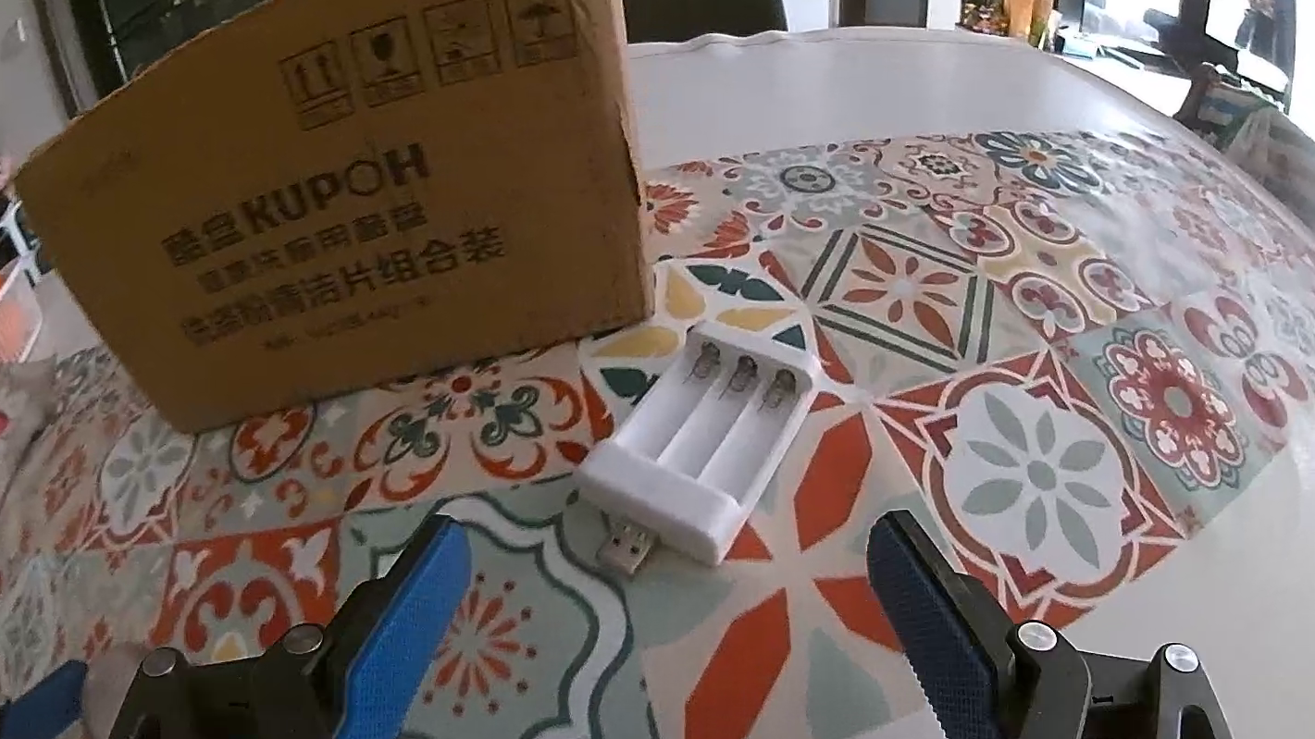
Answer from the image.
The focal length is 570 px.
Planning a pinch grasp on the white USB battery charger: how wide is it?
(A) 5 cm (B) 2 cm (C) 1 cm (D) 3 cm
A
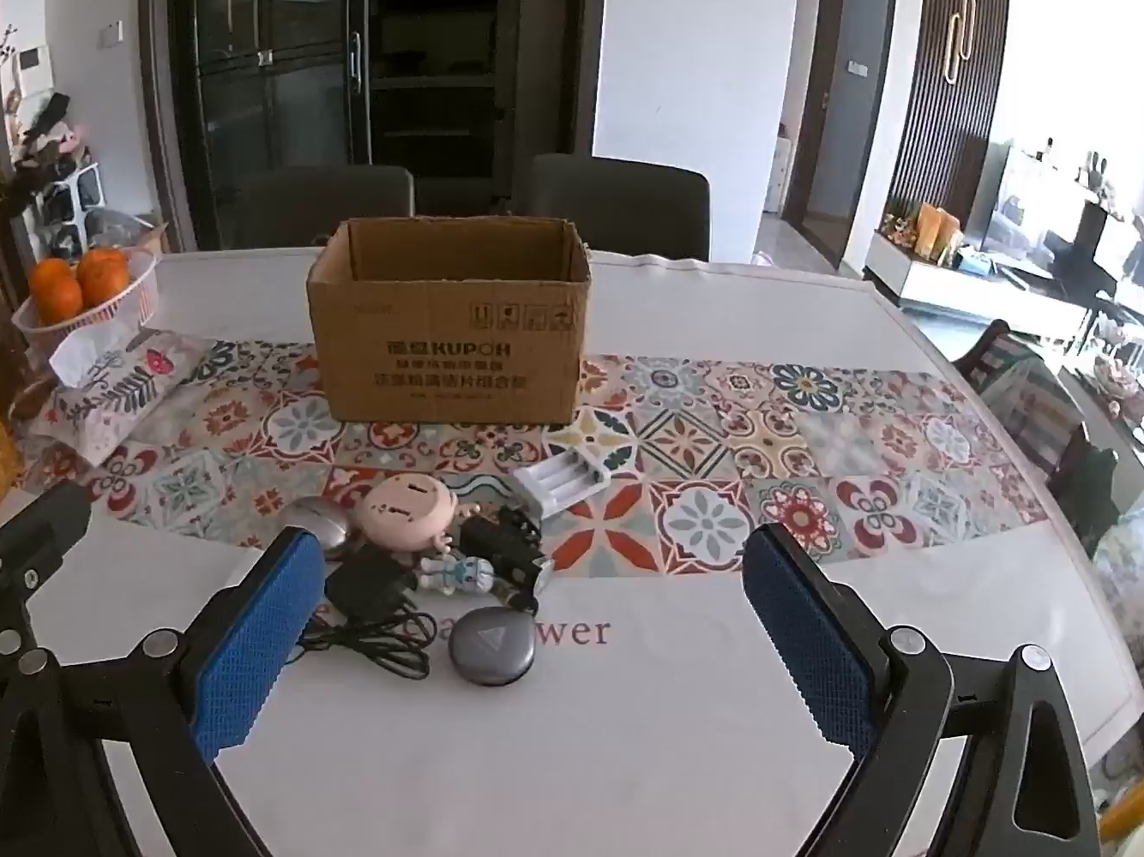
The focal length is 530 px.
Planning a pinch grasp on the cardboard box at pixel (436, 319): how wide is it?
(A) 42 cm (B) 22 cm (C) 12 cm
B
